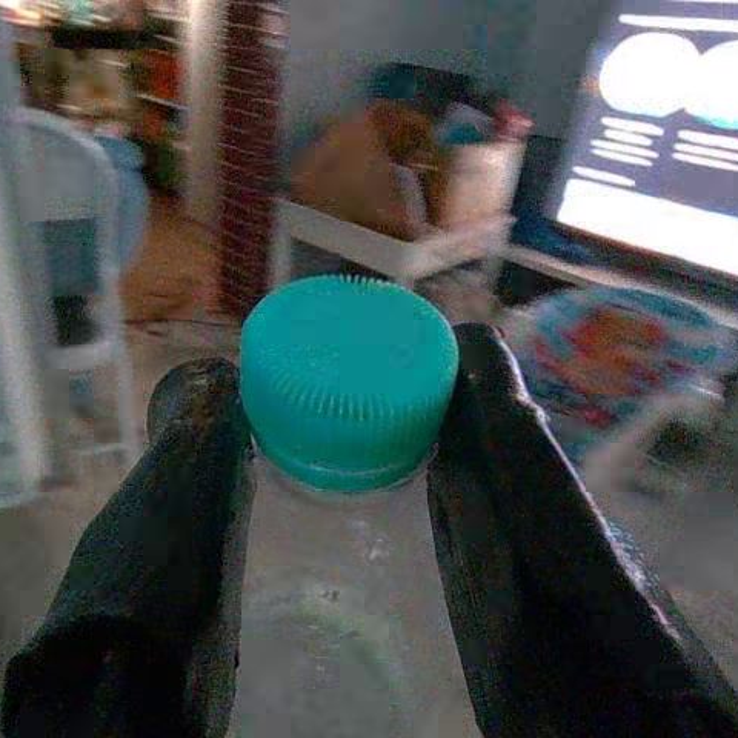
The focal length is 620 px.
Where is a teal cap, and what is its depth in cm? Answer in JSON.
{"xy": [349, 360], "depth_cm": 8.1}
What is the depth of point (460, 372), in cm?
8.3
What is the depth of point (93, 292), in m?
0.980
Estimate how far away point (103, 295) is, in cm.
96.8
